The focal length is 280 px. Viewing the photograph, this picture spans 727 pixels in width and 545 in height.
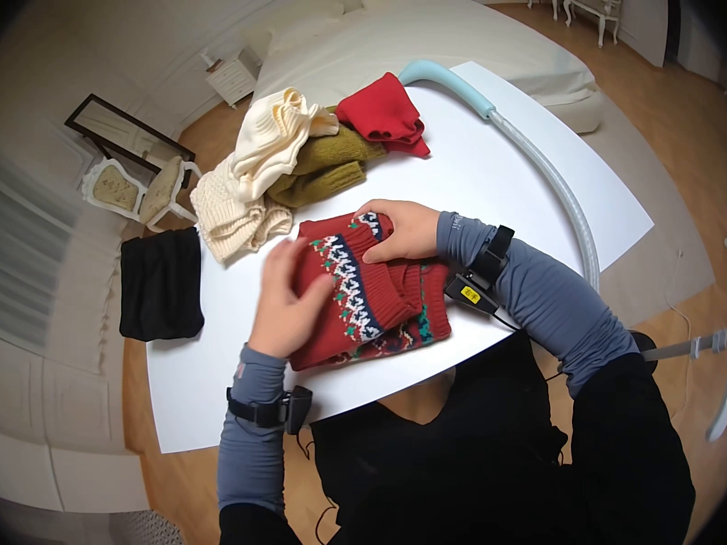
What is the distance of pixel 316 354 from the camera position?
35.2 centimetres

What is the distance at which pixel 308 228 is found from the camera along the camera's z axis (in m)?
0.462

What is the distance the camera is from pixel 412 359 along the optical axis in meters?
0.370

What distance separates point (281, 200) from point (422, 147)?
287 millimetres

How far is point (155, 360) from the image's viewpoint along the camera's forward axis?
0.591m

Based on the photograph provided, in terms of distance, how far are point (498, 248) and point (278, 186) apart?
0.392 metres

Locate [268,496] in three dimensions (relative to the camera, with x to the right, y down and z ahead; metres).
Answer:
(-0.128, 0.308, 0.275)

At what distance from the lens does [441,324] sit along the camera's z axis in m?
0.337

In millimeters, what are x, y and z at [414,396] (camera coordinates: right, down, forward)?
(204, 485, 1012)

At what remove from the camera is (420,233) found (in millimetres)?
332

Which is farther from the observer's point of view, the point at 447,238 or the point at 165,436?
the point at 165,436

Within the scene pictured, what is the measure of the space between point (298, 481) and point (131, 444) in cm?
218.7

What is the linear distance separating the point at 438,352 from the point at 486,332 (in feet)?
0.234

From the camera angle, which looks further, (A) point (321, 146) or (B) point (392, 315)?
(A) point (321, 146)

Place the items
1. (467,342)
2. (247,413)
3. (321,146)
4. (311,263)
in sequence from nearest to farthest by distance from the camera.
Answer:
(247,413)
(467,342)
(311,263)
(321,146)

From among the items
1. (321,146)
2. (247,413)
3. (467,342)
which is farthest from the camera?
(321,146)

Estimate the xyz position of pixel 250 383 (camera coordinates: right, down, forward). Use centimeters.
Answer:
(-13.3, 13.0, 29.2)

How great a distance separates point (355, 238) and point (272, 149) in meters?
0.219

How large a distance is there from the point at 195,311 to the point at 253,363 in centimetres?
37.7

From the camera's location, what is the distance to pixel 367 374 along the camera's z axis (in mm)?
383

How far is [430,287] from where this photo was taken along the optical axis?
34.9 cm

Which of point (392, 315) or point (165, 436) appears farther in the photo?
point (165, 436)

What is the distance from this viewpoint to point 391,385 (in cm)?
36.8
